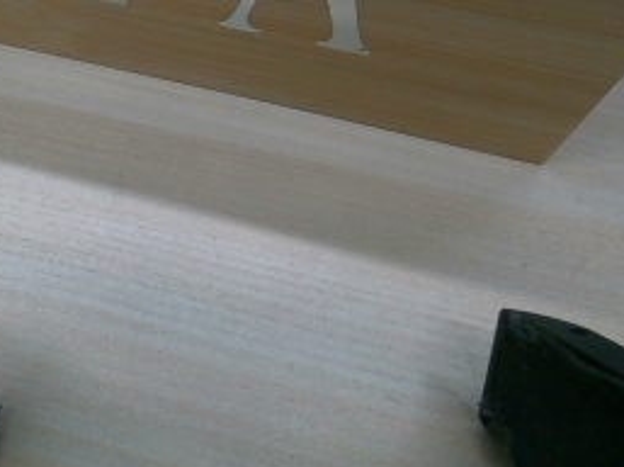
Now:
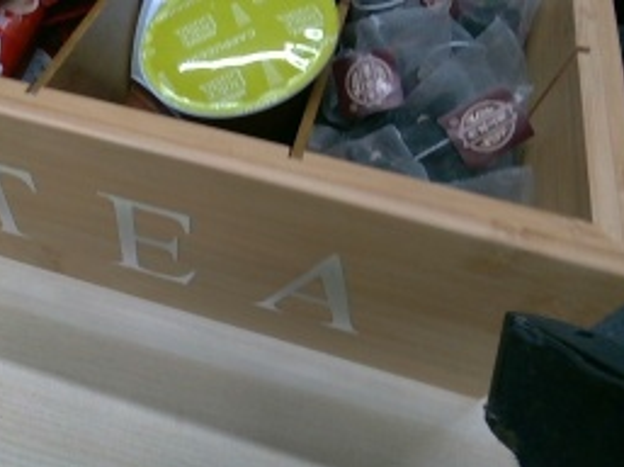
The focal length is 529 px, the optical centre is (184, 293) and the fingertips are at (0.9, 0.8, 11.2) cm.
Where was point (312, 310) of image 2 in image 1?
[303, 20]
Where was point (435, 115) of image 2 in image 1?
out of view
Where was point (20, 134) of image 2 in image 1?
out of view
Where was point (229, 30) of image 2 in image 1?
out of view
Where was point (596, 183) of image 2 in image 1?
out of view
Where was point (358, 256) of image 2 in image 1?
out of view
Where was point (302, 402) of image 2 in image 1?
[291, 170]
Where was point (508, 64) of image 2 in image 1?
out of view
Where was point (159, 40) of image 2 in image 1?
out of view
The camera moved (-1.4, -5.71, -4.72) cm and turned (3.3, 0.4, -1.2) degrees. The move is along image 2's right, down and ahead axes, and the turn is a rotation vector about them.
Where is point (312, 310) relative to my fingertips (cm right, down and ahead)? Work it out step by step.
Same point in image 1: (303, 20)
Lens distortion: small
Corrected for the turn = (303, 20) rotated by (-3.3, -0.4, 1.2) degrees = (301, 60)
Parallax in y = 60 - 310 = -250 px
Pixels from centre = 60 - 293 = -233 px
Depth = (focal length * move down - pixels from centre * move ahead) / parallax = (529 * (-5.71) - (-233) * (-4.72)) / (-250) = (-3020.59 - 1099.76) / (-250) = -4120.35 / (-250) = 16.5 cm
Right of the camera = (x - centre x) * depth / focal length = (312 - 184) * 16.5 / 529 = 4.0 cm
Down from the camera = (y - centre y) * depth / focal length = (310 - 293) * 16.5 / 529 = 0.5 cm
Offset = (right, down, depth) - fingertips = (4.0, 0.5, 16.5) - (0.9, 0.8, 11.2) = (3.1, -0.3, 5.3) cm
If I closed now, would that point be between the fingertips? no
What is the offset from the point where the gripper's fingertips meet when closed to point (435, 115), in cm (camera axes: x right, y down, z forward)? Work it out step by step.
Same point in image 1: out of view, so can't triangulate
Depth by eye ≈ 17.3 cm
Right of the camera = (x - centre x) * depth / focal length = (435 - 184) * 17.3 / 529 = 8.2 cm
Down from the camera = (y - centre y) * depth / focal length = (115 - 293) * 17.3 / 529 = -5.8 cm
Offset = (right, down, depth) - fingertips = (8.2, -5.8, 17.3) - (0.9, 0.8, 11.2) = (7.3, -6.6, 6.1) cm
If I closed now, would that point be between the fingertips? no
